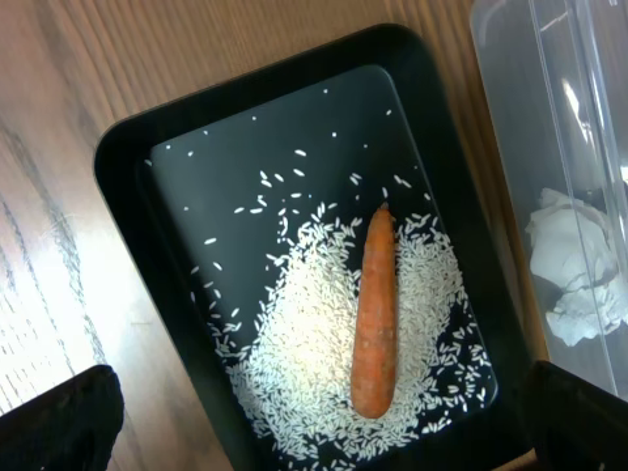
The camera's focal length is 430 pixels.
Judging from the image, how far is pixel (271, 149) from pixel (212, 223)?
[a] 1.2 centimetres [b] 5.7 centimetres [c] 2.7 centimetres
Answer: b
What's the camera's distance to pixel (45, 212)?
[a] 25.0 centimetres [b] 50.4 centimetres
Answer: a
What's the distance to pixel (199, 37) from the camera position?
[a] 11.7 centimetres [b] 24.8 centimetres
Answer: b
